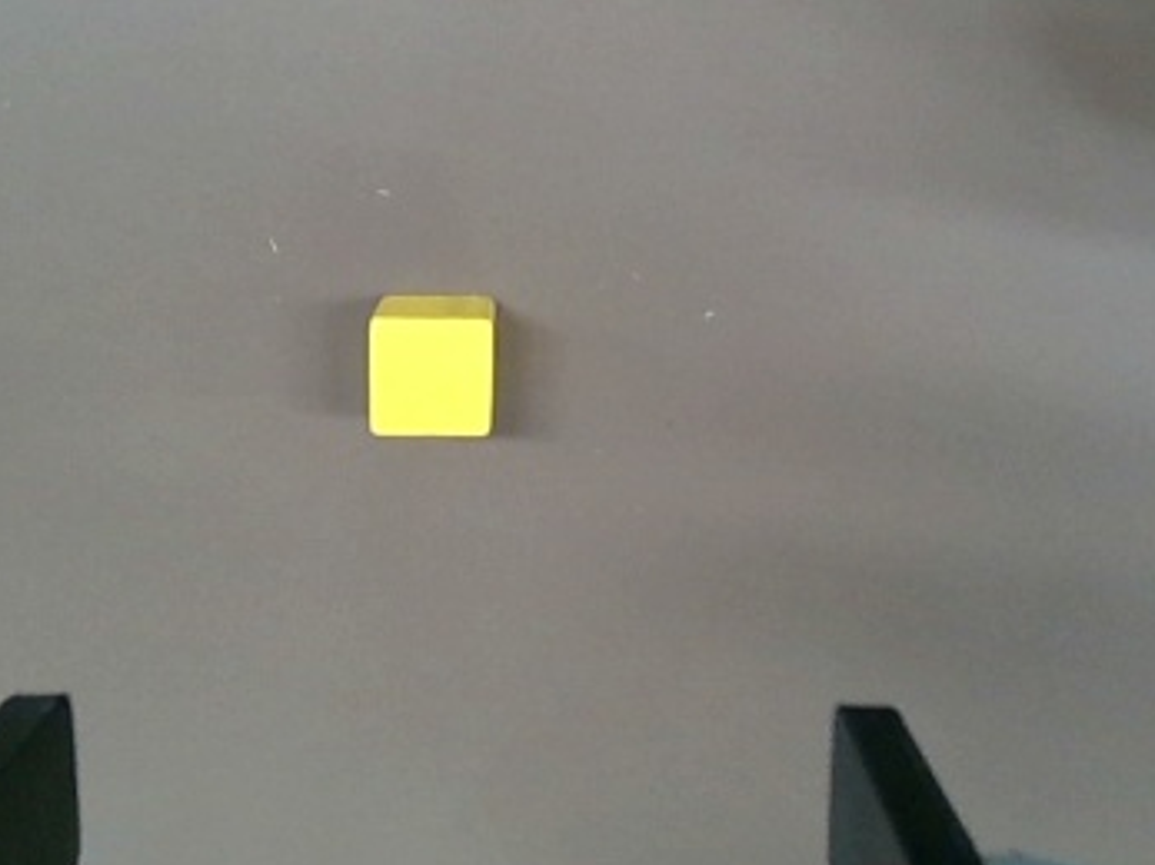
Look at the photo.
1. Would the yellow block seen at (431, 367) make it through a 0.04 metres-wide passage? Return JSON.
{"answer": false}
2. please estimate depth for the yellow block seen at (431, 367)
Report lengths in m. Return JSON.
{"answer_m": 0.52}
